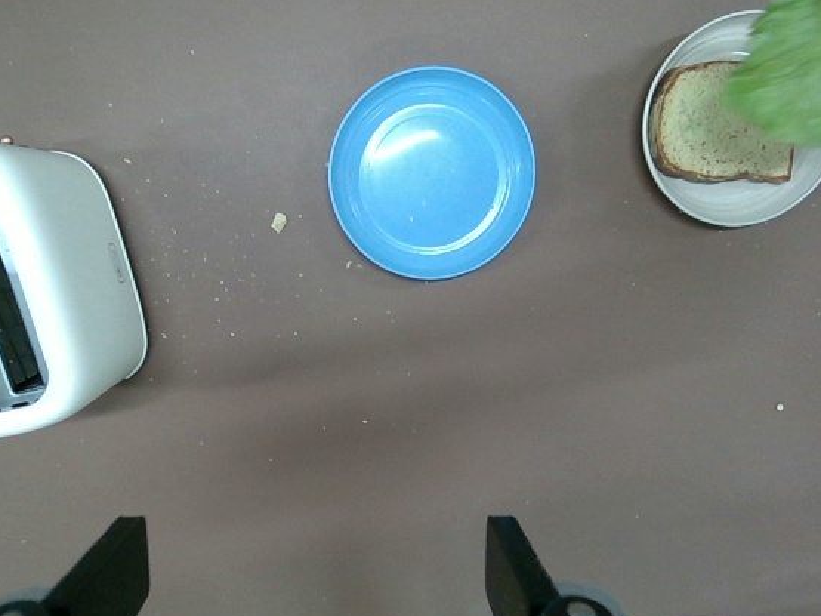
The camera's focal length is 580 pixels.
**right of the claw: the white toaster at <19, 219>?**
No

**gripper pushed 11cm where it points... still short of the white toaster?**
Yes

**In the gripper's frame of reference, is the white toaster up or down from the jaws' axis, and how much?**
Up: 10.6cm

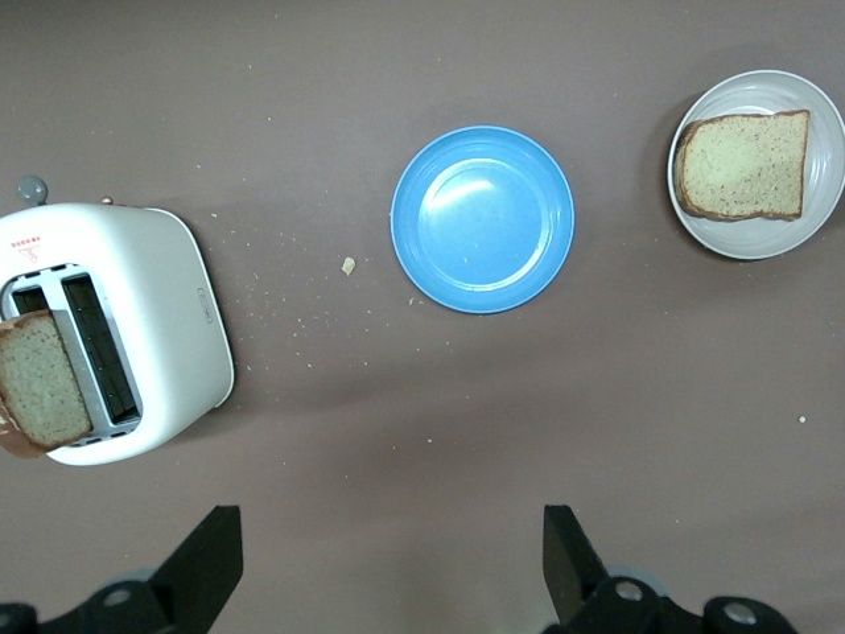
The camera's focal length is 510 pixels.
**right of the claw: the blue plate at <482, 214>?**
Yes

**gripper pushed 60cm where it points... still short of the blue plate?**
No

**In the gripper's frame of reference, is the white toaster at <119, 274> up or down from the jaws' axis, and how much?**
Up: 7.9cm

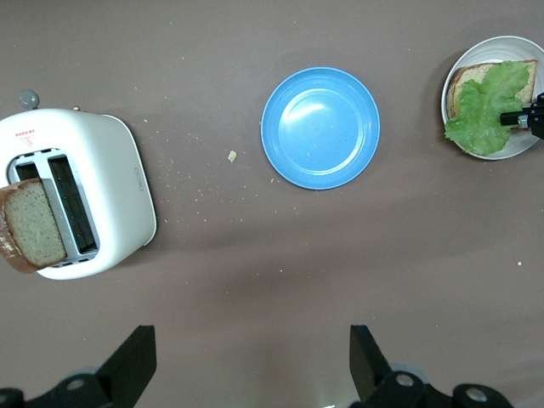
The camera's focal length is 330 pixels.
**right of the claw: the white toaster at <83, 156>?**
No

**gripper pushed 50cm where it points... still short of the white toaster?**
No

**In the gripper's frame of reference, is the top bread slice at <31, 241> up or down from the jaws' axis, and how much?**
Up: 0.4cm

